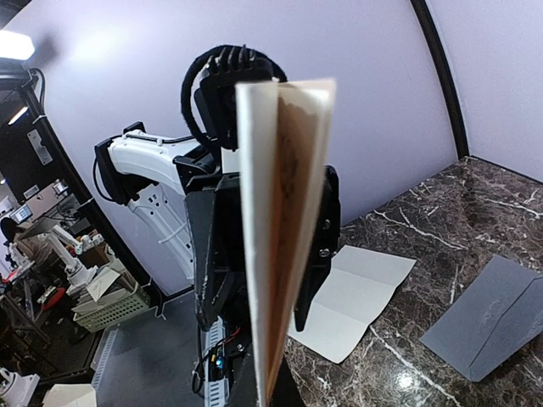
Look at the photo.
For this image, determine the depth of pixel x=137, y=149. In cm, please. 37
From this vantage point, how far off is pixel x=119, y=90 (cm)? 58
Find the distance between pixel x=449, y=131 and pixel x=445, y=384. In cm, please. 71
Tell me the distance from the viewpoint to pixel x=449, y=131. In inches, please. 29
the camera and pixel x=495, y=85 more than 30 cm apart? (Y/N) Y
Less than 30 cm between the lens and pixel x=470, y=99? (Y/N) N
